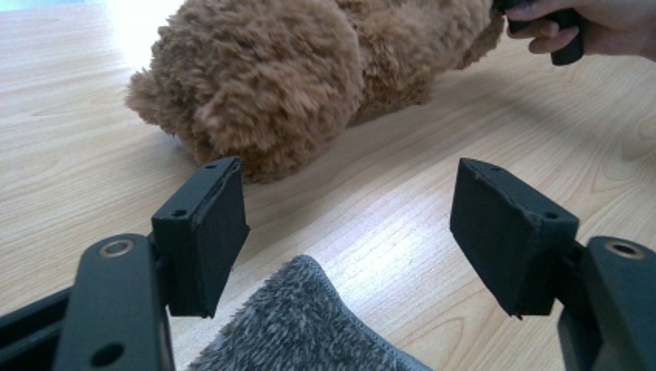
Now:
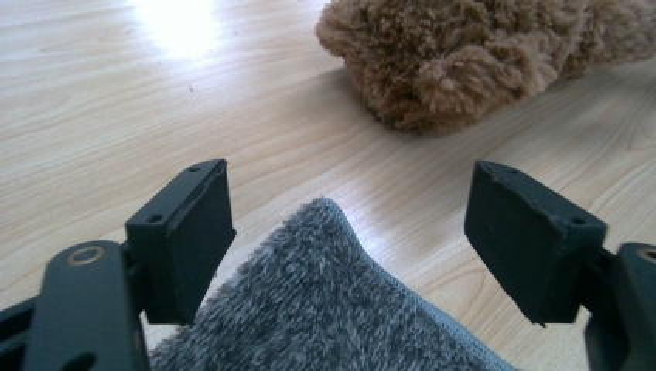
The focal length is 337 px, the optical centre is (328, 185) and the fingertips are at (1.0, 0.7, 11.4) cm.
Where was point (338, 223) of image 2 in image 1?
[317, 280]
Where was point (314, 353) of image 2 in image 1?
out of view
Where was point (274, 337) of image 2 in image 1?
out of view
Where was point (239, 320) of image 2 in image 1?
out of view
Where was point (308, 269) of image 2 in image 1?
[289, 329]
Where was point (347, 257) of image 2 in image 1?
[327, 313]
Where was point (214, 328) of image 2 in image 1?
out of view
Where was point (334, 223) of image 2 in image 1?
[314, 280]
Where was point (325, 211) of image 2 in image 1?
[305, 268]
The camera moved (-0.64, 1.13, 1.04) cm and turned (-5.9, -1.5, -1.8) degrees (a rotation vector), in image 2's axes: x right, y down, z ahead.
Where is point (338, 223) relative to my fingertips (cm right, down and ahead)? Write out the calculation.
Same point in image 1: (317, 280)
Lens distortion: small
With the camera's turn undone = (317, 280) rotated by (5.9, 1.5, 1.8) degrees = (324, 243)
Disparity in y = 243 − 223 = 20 px
Pixels from centre = 243 − 185 = 58 px
Depth = (focal length × move down − pixels from centre × move ahead) ÷ disparity = (337 × 1.13 − 58 × 1.04) ÷ 20 = (380.81 − 60.32) ÷ 20 = 320.49 ÷ 20 = 16.0 cm
Right of the camera = (x − centre x) × depth ÷ focal length = (338 − 328) × 16.0 ÷ 337 = 0.5 cm
Down from the camera = (y − centre y) × depth ÷ focal length = (223 − 185) × 16.0 ÷ 337 = 1.8 cm
From the fingertips = (right, down, depth) − fingertips = (0.5, 1.8, 16.0) − (1.0, 0.7, 11.4) = (-0.5, 1.1, 4.6) cm
Between the fingers? no
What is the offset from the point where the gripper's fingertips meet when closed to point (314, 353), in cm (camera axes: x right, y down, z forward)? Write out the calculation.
Same point in image 1: out of view, so can't triangulate
Estimated depth ≈ 14.3 cm
Right of the camera = (x − centre x) × depth ÷ focal length = (314 − 328) × 14.3 ÷ 337 = -0.6 cm
Down from the camera = (y − centre y) × depth ÷ focal length = (353 − 185) × 14.3 ÷ 337 = 7.1 cm
From the fingertips = (right, down, depth) − fingertips = (-0.6, 7.1, 14.3) − (1.0, 0.7, 11.4) = (-1.6, 6.4, 2.9) cm
Between the fingers? no
